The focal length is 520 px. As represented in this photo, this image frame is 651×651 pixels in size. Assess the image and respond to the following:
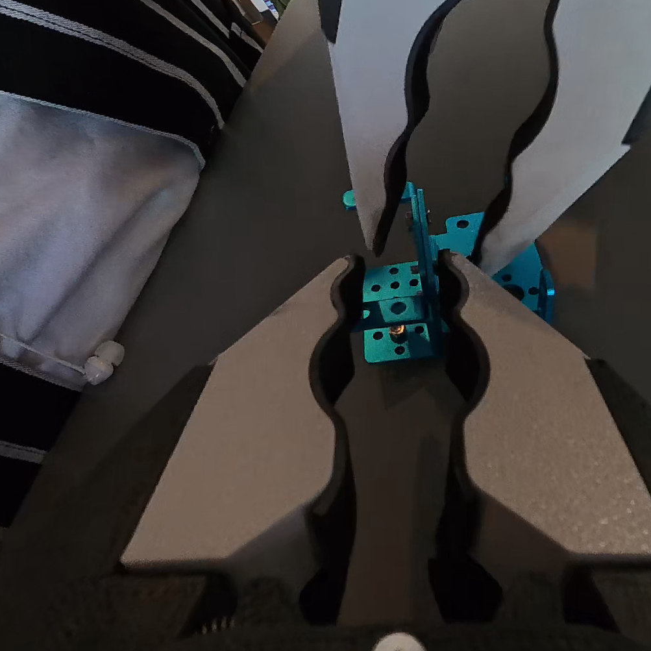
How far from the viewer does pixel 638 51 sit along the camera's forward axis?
9.5cm

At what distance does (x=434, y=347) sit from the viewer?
0.524ft

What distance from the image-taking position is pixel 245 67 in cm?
32.8

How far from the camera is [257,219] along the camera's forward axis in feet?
0.847

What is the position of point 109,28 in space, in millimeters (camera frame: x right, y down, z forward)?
(-90, -129, 237)

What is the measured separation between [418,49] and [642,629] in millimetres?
114

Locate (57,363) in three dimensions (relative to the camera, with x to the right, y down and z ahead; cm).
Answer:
(-11.2, 1.5, 24.9)

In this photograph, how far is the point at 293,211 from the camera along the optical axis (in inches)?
9.71

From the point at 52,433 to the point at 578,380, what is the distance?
9.52 inches

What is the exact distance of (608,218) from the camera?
0.157 metres

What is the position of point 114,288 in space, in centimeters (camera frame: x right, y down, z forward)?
(-9.5, -1.9, 26.2)

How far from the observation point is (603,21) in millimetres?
95

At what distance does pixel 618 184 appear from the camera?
160 mm

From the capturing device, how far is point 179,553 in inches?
2.73
